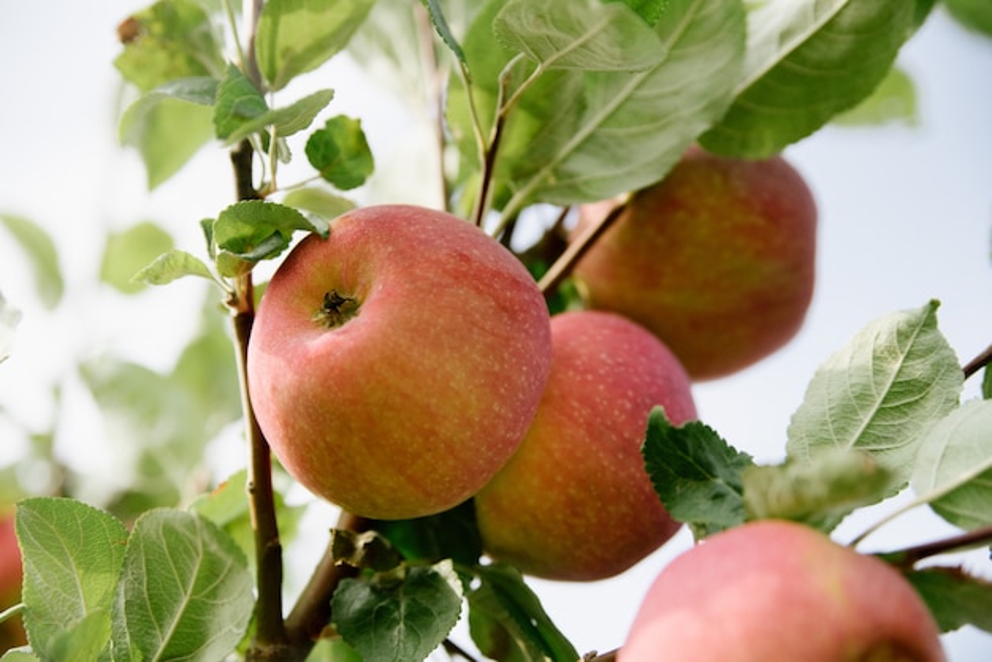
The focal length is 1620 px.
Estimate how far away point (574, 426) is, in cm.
46.3
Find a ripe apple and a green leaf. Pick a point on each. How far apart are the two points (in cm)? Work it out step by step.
Ripe apple: pixel (396, 361), depth: about 39.5 cm
Green leaf: pixel (880, 393), depth: about 39.6 cm
Offset in the image plane: about 11.8 cm
Depth offset = 39.6 - 39.5 = 0.1 cm
Distance = sqrt(offset in the image plane^2 + depth offset^2) = sqrt(11.8^2 + 0.1^2) = 11.8 cm
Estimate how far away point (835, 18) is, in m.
0.48
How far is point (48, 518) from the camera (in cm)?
41.2
